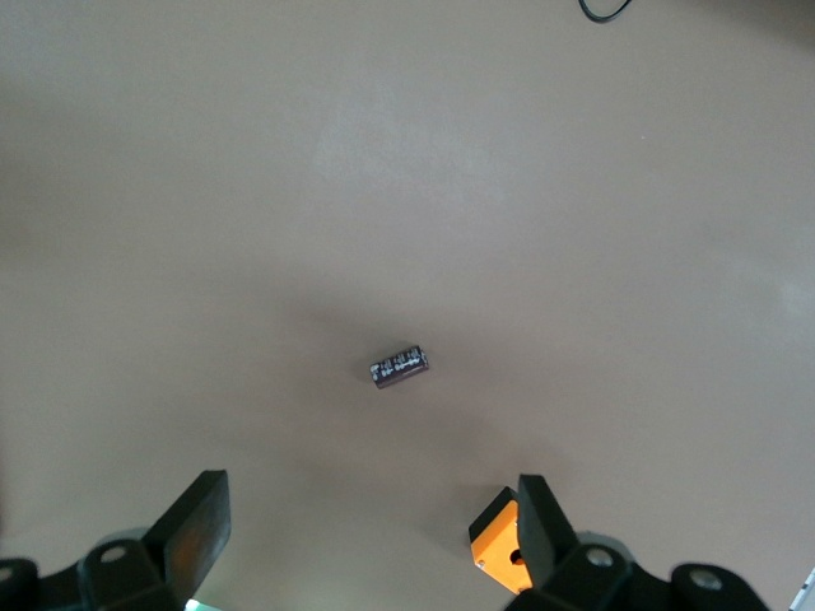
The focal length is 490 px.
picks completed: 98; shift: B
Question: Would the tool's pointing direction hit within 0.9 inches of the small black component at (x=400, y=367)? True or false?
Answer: False

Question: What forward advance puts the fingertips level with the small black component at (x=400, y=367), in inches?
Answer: 15.1

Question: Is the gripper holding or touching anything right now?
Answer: No, the gripper's jaws are open and don't appear to be holding anything.

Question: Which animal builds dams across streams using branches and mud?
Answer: The beaver

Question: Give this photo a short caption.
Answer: Robot gripper above a plain, pale surface

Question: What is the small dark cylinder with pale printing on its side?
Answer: It looks like an electrolytic capacitor.

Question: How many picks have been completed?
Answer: 98 picks have been completed.

